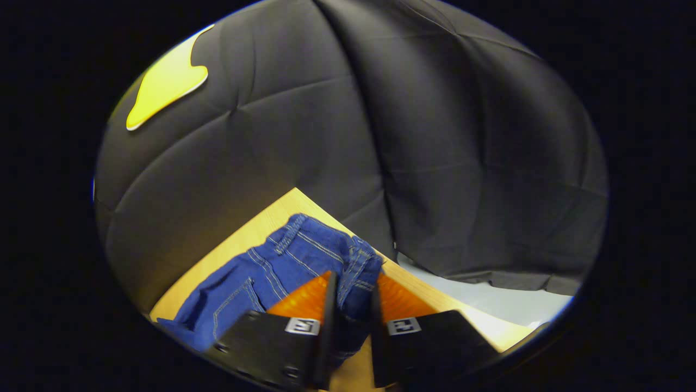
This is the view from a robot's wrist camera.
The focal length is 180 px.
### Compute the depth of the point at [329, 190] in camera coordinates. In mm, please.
362 mm

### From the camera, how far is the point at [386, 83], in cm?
30.0 cm

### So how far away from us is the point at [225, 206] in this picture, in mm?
226 mm

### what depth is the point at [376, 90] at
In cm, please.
31.5 cm

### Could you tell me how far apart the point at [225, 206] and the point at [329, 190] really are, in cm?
21.0 cm

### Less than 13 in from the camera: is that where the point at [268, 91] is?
yes

